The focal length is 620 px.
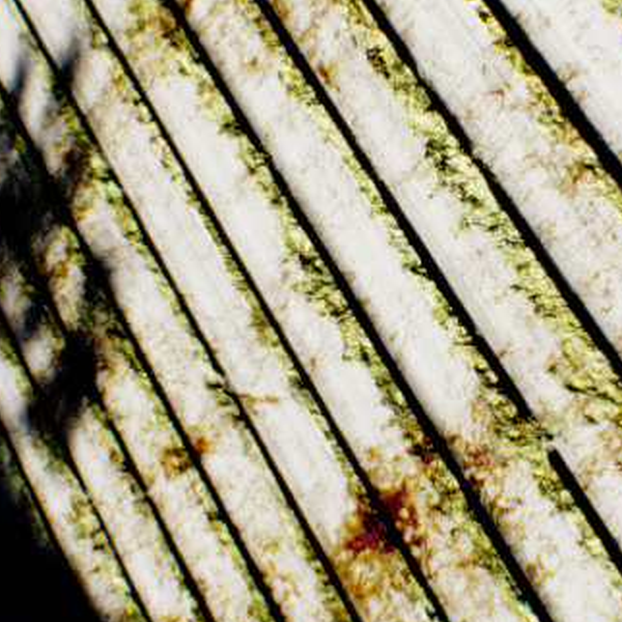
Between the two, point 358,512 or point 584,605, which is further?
point 358,512

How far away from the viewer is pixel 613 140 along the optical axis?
4.09 ft

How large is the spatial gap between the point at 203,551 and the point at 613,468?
1.30m

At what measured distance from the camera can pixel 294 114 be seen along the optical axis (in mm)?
1701

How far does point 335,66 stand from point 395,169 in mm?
328

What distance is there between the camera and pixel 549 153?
1.33 m

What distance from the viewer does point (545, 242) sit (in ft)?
4.48

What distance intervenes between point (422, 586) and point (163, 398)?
97 centimetres

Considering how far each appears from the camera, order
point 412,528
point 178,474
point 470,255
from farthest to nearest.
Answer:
point 178,474 → point 412,528 → point 470,255

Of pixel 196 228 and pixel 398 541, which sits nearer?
pixel 398 541

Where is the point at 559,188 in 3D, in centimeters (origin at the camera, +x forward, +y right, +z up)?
(133, 57, 28)

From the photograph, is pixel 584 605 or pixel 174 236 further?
pixel 174 236

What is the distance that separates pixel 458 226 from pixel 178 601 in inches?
60.0

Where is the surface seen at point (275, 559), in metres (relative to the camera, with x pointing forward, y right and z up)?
(1.95, -0.08, -0.71)

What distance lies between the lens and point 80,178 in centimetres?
219

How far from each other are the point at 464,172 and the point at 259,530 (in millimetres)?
1215

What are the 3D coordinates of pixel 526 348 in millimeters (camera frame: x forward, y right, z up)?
(1431, 519, -90)

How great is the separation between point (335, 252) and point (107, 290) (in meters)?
0.87

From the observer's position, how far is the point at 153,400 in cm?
214

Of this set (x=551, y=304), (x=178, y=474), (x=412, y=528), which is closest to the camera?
(x=551, y=304)

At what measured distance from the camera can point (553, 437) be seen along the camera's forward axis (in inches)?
56.2

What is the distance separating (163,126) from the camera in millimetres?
1968

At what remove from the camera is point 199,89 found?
1.87 meters
